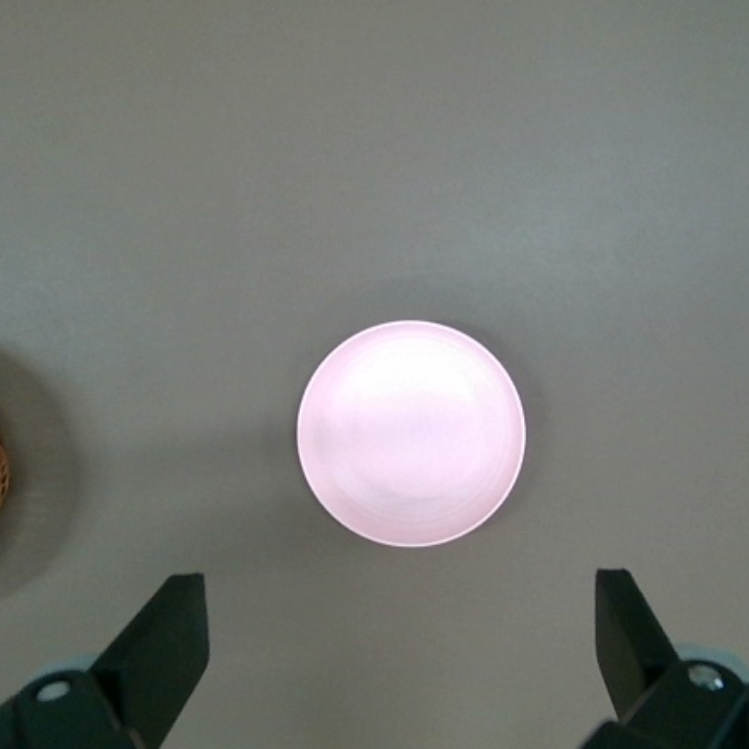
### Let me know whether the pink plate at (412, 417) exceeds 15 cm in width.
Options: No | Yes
Yes

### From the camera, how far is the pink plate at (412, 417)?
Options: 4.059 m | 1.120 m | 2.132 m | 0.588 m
0.588 m

